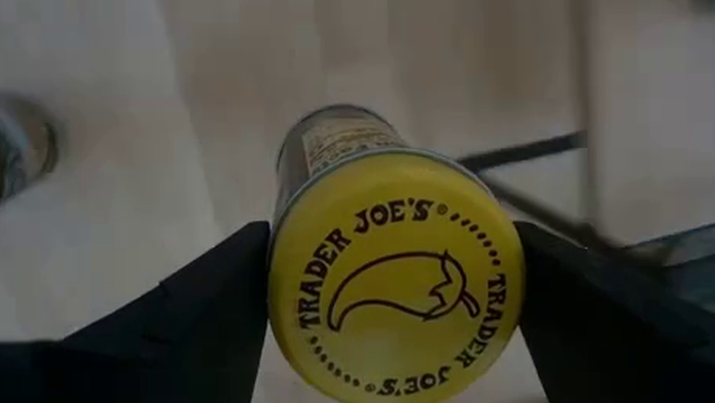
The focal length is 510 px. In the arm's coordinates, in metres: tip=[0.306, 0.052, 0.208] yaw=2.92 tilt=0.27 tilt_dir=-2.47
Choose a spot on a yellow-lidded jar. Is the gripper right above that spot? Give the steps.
Yellow-lidded jar: at (397, 277)
Where the gripper would land: (391, 242)
Offset right in the picture ~ -0.005 m
Offset up in the picture ~ 0.001 m
Picture right, in the arm's axes = (cos(yaw), sin(yaw)) = (cos(2.92), sin(2.92)) = (-0.976, 0.220)
Picture up, in the arm's axes = (-sin(yaw), cos(yaw)) = (-0.220, -0.976)
Move = offset right * picture right + offset up * picture up = -0.005 * (-0.976, 0.220) + 0.001 * (-0.220, -0.976) = (0.005, -0.002) m
Target = tip + move = (0.306, 0.052) + (0.005, -0.002) = (0.311, 0.050) m
Length of the move = sqrt(0.005**2 + (-0.002)**2) = 0.005 m
Lined up (within 0.02 m)? 0.005 < 0.02, so yes
